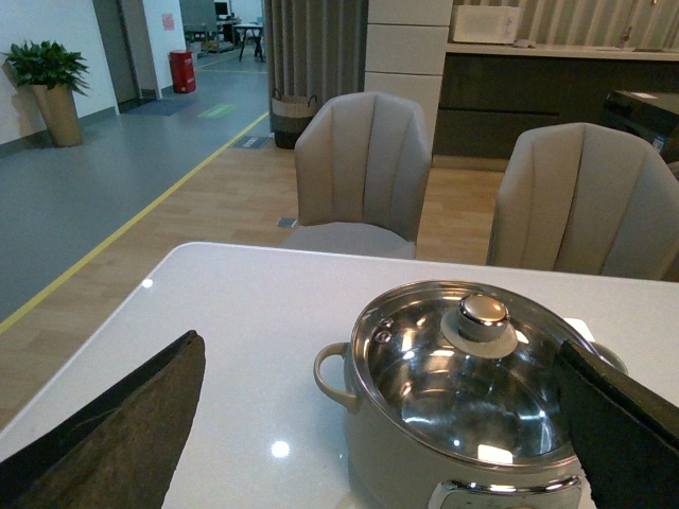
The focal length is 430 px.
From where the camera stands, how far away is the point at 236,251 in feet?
2.83

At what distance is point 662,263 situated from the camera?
1114mm

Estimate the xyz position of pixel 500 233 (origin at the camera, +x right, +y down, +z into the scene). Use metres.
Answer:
(0.449, -0.077, 1.179)

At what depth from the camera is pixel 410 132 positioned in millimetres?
1385

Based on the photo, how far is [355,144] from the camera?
149.7 cm

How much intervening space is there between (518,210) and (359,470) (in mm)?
946

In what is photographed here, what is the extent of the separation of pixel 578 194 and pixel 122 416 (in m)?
1.33

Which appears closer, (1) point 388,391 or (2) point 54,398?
(1) point 388,391

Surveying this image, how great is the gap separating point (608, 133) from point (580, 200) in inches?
7.39

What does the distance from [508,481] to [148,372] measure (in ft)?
1.04

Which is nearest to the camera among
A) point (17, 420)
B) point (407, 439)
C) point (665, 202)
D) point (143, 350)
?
point (407, 439)

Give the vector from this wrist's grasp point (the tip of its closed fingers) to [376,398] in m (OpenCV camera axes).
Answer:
(0.023, 0.096, 0.260)

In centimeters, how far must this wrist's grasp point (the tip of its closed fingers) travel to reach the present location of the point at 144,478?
5.4

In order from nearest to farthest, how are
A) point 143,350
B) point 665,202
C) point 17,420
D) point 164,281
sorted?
point 17,420, point 143,350, point 164,281, point 665,202

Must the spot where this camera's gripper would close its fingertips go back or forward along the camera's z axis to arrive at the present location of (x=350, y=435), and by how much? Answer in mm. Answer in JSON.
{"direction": "forward", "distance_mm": 316}

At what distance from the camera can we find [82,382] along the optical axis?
0.56 meters

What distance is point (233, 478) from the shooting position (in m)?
0.44

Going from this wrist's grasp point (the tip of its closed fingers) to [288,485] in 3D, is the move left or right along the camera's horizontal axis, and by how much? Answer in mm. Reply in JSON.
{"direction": "left", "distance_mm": 62}

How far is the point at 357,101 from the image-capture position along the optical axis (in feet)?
4.77

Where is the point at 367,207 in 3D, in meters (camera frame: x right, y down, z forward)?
(0.108, -0.204, 1.607)

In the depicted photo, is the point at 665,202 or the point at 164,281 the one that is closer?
the point at 164,281

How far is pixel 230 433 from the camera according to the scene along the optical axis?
48.8 centimetres

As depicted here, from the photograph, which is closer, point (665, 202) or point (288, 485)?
point (288, 485)

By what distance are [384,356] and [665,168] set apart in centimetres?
104.2

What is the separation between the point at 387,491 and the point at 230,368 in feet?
0.94

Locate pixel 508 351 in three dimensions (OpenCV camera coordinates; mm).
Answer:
(148, 78, 367)

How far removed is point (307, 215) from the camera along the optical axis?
1628mm
